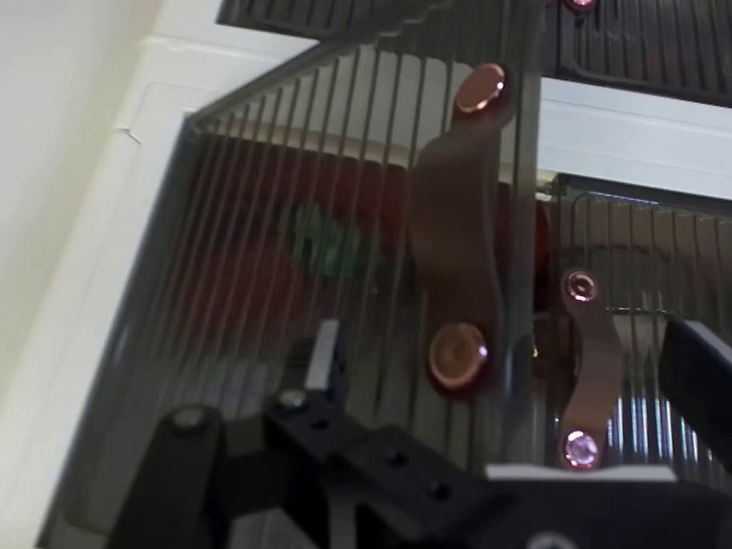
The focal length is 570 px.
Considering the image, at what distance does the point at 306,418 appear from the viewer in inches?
4.37

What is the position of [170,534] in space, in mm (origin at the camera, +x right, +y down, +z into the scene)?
(-28, 37, 84)

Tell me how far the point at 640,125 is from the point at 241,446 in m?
0.29

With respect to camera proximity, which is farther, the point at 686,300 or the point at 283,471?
the point at 686,300

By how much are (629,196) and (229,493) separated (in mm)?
263

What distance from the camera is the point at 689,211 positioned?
0.971 feet

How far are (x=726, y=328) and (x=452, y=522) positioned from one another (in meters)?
0.26

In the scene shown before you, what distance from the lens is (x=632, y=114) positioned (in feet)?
1.02

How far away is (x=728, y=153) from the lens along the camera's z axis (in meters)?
0.30

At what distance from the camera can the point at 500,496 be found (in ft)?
0.27

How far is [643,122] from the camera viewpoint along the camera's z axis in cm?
30.9

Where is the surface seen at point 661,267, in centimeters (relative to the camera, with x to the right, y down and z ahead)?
(15.2, -0.4, 28.8)

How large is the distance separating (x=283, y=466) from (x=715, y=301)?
25.8 centimetres

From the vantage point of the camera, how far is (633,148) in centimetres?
30.3

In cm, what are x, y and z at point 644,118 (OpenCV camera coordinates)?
(15.4, -8.6, 31.0)

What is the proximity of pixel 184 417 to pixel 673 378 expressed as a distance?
0.408 feet

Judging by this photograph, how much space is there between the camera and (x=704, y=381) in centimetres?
13.6

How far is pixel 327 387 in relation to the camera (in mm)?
124

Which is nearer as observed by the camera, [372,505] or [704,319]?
[372,505]

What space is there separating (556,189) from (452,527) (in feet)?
0.83
